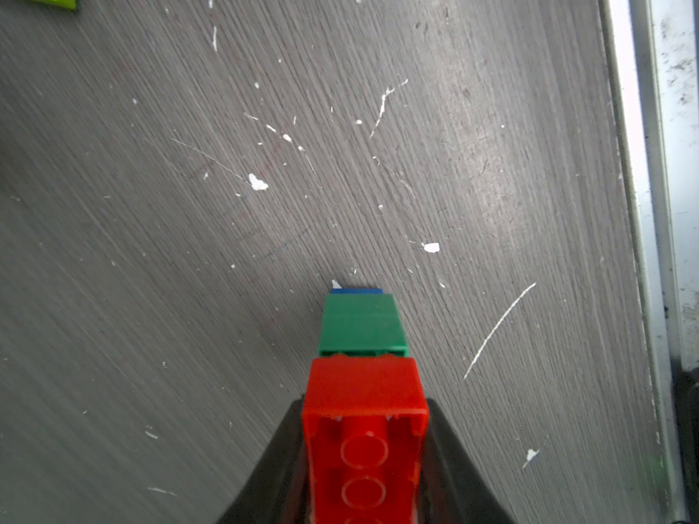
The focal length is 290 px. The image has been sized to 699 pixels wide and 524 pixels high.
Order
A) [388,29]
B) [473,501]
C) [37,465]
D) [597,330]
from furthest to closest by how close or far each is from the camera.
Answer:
[37,465]
[597,330]
[388,29]
[473,501]

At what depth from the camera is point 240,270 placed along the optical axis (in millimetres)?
179

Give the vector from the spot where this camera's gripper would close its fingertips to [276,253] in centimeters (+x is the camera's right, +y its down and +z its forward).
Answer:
(-4.6, -5.2, 7.9)

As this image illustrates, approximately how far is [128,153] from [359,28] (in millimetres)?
134

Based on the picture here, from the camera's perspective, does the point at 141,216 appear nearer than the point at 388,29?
No

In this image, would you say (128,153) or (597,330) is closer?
(128,153)

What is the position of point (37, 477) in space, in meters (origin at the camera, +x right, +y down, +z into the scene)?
(-0.232, 0.150, 0.231)

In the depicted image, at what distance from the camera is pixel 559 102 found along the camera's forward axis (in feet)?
0.492

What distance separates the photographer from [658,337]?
0.196 metres

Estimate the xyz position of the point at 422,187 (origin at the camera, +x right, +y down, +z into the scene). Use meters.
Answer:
(0.042, -0.040, 0.164)

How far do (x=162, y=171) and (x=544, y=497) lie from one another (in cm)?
36.1

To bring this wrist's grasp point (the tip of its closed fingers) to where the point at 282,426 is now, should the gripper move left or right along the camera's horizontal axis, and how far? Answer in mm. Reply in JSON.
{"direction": "left", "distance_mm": 21}

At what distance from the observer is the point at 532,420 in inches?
8.64

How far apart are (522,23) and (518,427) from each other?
0.246 m

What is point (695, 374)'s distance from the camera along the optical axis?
20.2 cm

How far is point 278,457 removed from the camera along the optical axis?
0.072 metres

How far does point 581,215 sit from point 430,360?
0.410ft

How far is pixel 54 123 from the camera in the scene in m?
0.152

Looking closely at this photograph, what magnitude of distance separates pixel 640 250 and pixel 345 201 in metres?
0.186

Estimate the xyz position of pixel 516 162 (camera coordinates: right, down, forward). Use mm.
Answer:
(94, -53, 160)

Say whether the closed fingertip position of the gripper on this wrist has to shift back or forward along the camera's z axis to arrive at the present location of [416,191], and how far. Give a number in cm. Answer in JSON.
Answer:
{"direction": "forward", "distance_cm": 6.8}

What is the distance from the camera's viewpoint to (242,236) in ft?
0.564

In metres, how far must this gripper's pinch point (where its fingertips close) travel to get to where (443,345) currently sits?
0.118

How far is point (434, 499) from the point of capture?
0.068 metres

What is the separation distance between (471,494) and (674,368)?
9.97 inches

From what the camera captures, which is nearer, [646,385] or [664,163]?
[664,163]

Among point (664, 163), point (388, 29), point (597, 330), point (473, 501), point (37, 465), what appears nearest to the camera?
point (473, 501)
